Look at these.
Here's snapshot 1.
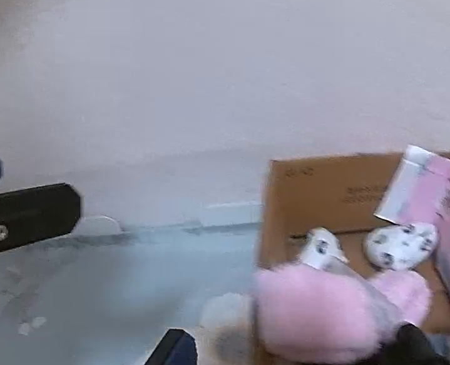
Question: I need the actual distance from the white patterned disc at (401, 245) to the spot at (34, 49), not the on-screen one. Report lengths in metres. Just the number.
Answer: 0.385

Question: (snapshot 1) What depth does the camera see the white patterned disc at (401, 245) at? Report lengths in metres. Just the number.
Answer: 0.308

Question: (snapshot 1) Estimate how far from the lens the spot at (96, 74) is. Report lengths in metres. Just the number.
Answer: 0.337

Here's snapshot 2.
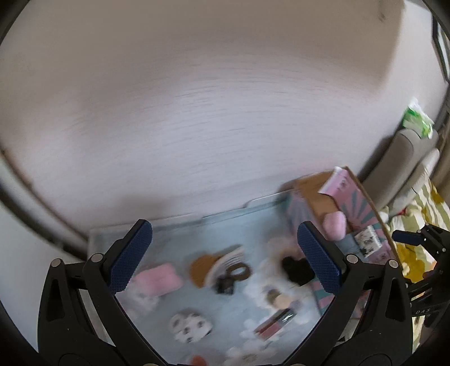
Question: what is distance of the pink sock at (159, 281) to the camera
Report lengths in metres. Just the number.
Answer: 0.282

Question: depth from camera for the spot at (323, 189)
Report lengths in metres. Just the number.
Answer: 0.404

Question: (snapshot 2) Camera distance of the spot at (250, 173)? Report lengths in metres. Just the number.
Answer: 0.331

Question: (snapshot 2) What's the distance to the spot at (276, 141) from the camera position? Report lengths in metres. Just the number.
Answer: 0.286

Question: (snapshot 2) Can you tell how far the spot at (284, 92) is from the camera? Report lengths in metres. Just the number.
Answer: 0.214

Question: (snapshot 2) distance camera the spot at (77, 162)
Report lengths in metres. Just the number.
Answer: 0.196

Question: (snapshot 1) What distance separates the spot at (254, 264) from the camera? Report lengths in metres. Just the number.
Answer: 0.359

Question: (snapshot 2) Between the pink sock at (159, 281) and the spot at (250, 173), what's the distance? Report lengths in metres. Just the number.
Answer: 0.283

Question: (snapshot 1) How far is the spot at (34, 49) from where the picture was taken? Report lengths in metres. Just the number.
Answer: 0.320

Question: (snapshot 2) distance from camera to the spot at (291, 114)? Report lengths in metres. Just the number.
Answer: 0.248

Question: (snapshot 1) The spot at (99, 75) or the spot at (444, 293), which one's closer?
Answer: spot at (444, 293)

